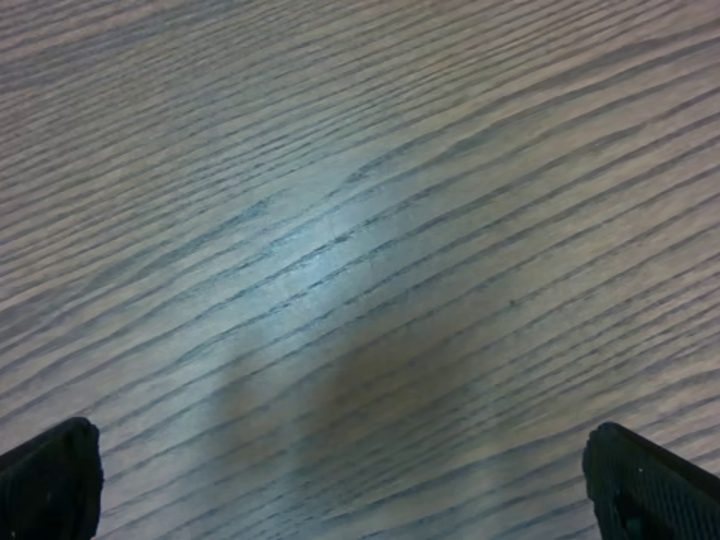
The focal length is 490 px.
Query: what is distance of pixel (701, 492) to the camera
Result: 66 millimetres
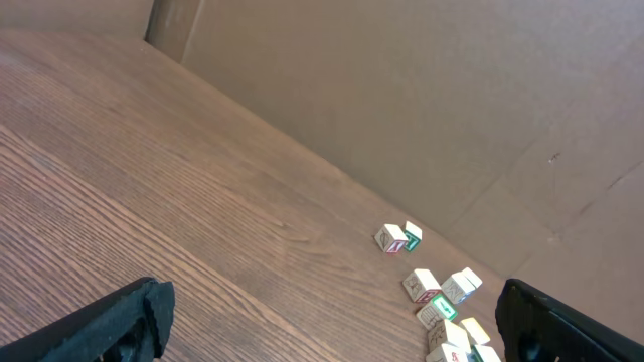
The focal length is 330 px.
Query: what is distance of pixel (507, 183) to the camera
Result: 568 millimetres
